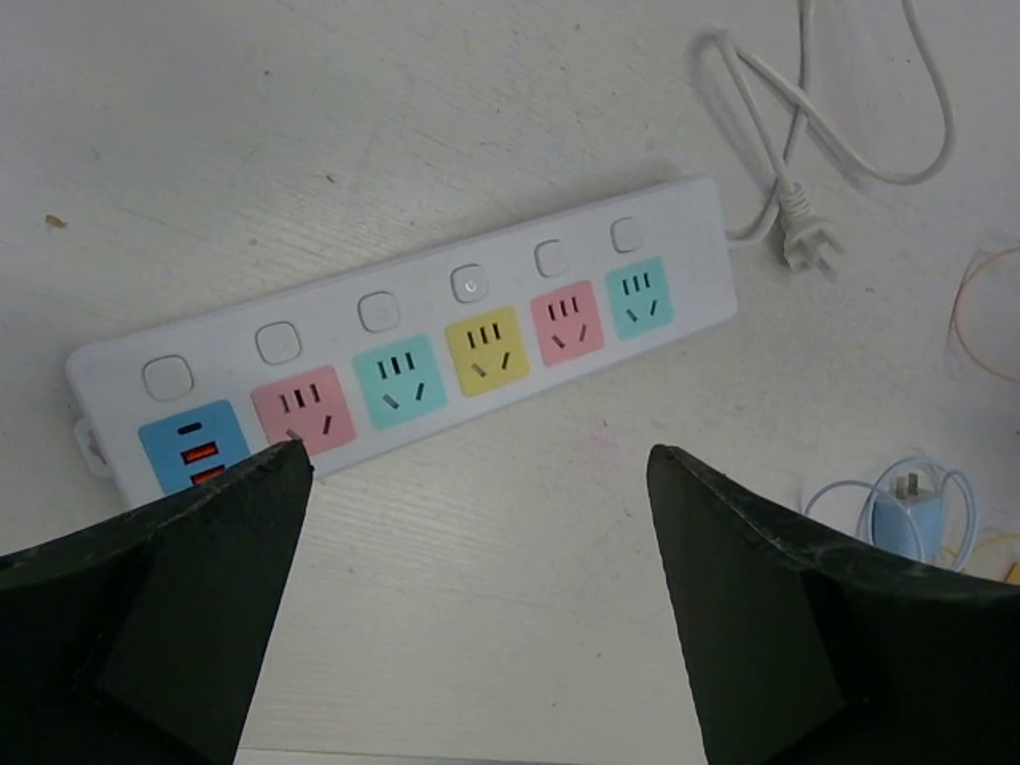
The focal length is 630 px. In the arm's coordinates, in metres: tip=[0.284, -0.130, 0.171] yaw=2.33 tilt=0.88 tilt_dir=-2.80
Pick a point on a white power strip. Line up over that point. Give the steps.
White power strip: at (359, 362)
Going straight down, the gripper lands at: (358, 401)
Gap right in the picture ≈ 0.000 m
Gap up in the picture ≈ 0.016 m
Picture right, in the arm's axes = (cos(yaw), sin(yaw)) = (cos(2.33), sin(2.33)) = (-0.688, 0.725)
Picture up, in the arm's axes = (-sin(yaw), cos(yaw)) = (-0.725, -0.688)
Move = gap right * picture right + gap up * picture up = 0.000 * (-0.688, 0.725) + 0.016 * (-0.725, -0.688) = (-0.012, -0.011) m
Target = tip + move = (0.284, -0.130) + (-0.012, -0.011) = (0.272, -0.141) m
Distance to move = sqrt((-0.012)^2 + (-0.011)^2) = 0.016 m
Lined up already (within 0.02 m)? 0.016 < 0.02, so yes
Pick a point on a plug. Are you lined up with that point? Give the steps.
Plug: at (926, 509)
Going straight down, the gripper lands at: (358, 401)
Gap right in the picture ≈ 0.387 m
Gap up in the picture ≈ -0.095 m
Picture right, in the arm's axes = (cos(yaw), sin(yaw)) = (cos(2.33), sin(2.33)) = (-0.688, 0.725)
Picture up, in the arm's axes = (-sin(yaw), cos(yaw)) = (-0.725, -0.688)
Move = gap right * picture right + gap up * picture up = 0.387 * (-0.688, 0.725) + (-0.095) * (-0.725, -0.688) = (-0.197, 0.346) m
Target = tip + move = (0.284, -0.130) + (-0.197, 0.346) = (0.087, 0.216) m
Distance to move = sqrt((-0.197)^2 + 0.346^2) = 0.398 m
Lined up (within 0.02 m)? 0.398 >= 0.02, so no
